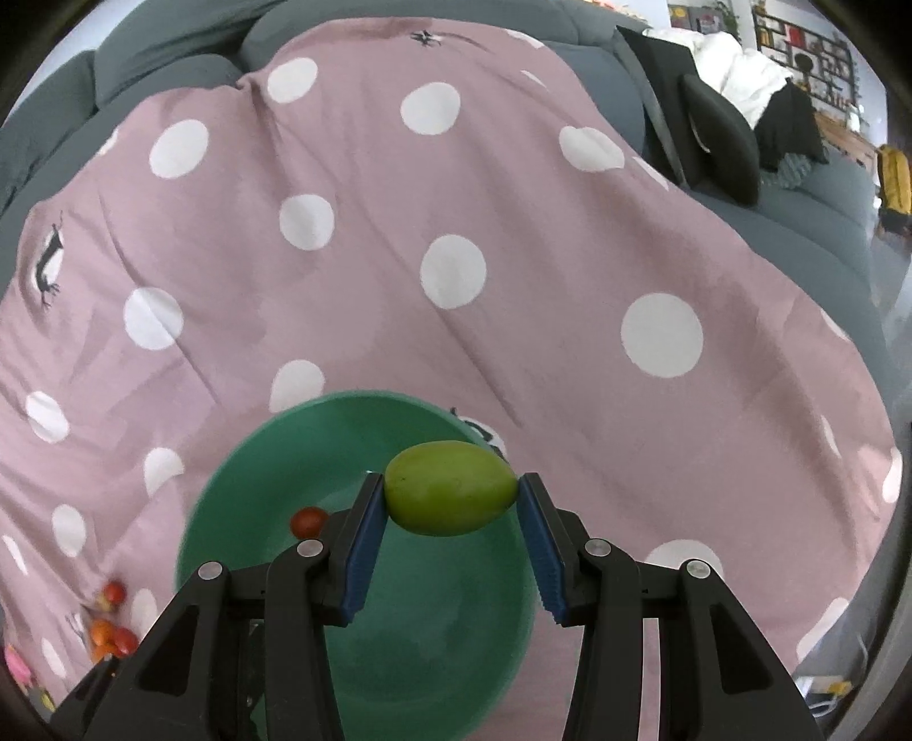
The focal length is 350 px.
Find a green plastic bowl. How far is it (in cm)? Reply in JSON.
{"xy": [432, 652], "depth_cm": 15.9}
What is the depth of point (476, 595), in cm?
17.3
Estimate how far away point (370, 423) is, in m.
0.20
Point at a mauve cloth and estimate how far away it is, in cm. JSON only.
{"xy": [479, 251], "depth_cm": 29.1}
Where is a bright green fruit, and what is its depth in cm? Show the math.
Position in the image: (448, 487)
Edge pixels: (384, 488), (517, 488)
Apparent size = 517 - 384 = 133 px
Actual size ≈ 4.1 cm
Depth = focal length * actual size / apparent size = 350 * 4.1 / 133 = 10.8 cm
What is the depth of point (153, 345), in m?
0.25
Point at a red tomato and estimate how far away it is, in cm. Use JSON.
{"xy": [308, 521], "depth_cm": 20.8}
